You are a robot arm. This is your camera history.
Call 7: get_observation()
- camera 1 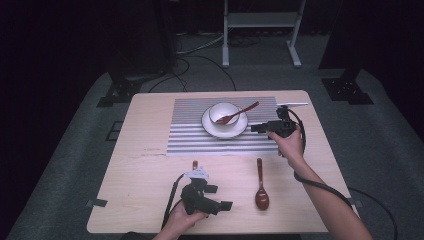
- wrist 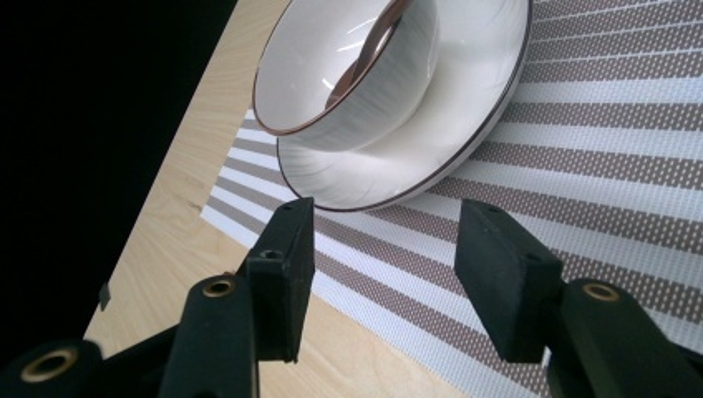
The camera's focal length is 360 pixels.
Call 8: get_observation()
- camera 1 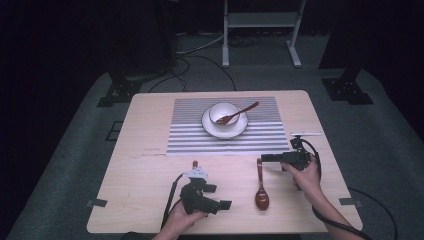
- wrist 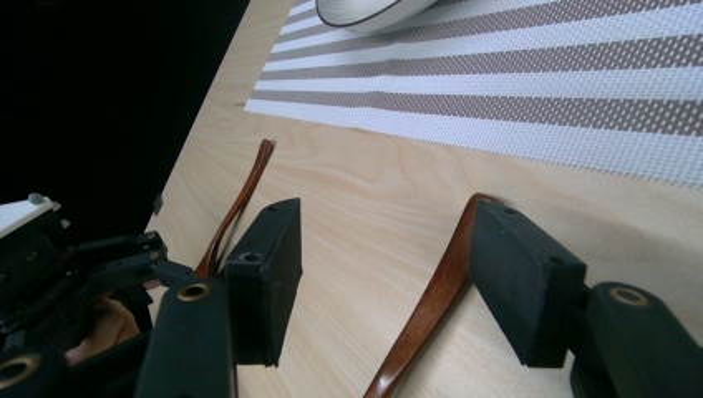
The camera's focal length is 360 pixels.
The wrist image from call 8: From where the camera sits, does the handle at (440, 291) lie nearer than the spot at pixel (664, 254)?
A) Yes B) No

B)

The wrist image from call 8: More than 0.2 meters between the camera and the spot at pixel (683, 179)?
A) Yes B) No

B)

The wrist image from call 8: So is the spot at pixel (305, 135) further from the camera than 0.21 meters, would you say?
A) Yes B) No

A)

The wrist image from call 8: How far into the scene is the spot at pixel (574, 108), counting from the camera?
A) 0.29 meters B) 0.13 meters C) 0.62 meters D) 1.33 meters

B)

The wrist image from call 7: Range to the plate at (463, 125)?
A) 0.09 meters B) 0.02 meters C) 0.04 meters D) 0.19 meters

D)

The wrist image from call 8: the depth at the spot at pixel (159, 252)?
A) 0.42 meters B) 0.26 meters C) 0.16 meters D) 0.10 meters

B)

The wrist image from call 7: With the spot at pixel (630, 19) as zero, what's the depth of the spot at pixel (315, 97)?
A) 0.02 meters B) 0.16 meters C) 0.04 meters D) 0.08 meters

D)

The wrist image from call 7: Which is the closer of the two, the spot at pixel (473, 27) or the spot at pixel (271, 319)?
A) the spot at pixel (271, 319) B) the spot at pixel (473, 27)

A)

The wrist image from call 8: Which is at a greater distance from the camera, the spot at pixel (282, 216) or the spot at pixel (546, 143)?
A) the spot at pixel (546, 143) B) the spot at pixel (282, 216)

A)

